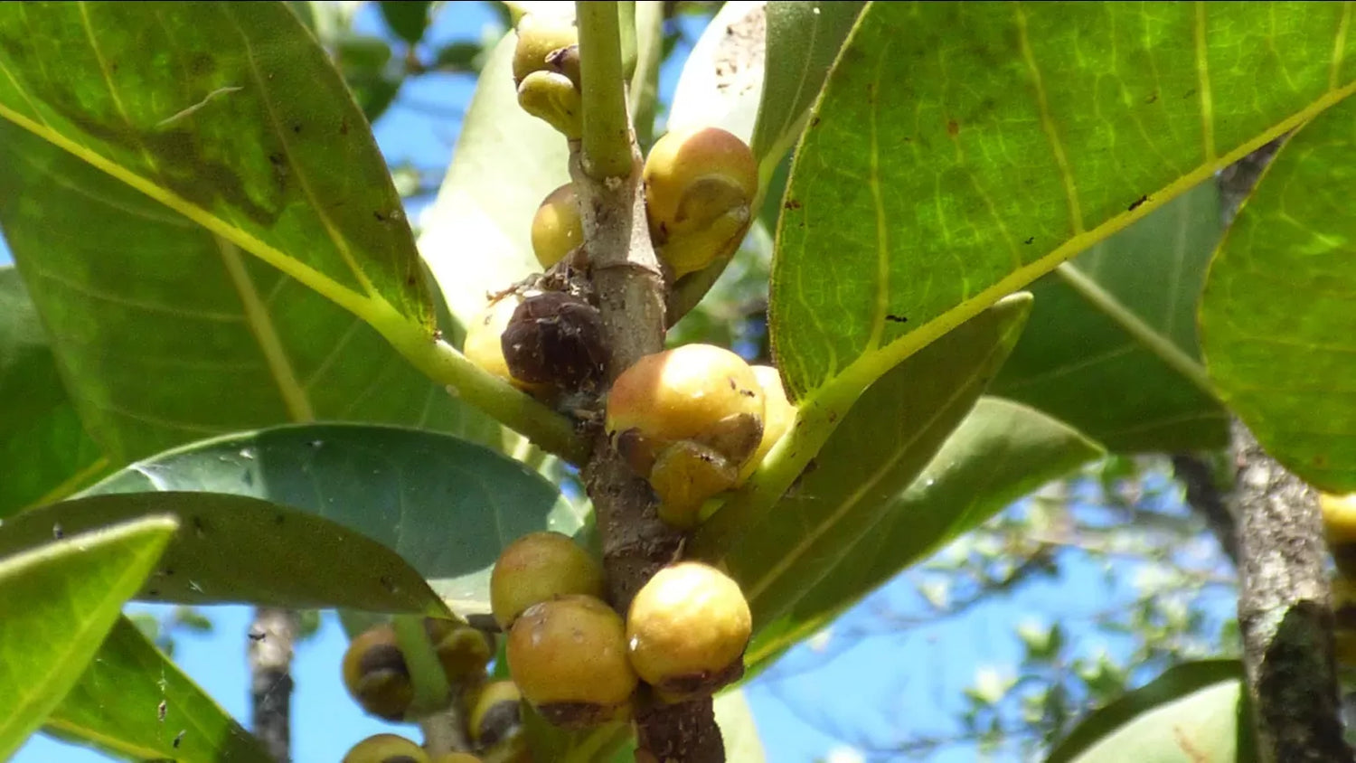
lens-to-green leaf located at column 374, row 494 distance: 255mm
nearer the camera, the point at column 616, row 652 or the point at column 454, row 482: the point at column 616, row 652
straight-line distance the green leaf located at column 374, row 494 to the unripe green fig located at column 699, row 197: 52mm
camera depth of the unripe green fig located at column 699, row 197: 233mm
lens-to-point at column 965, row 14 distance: 203mm
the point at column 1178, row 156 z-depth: 213mm
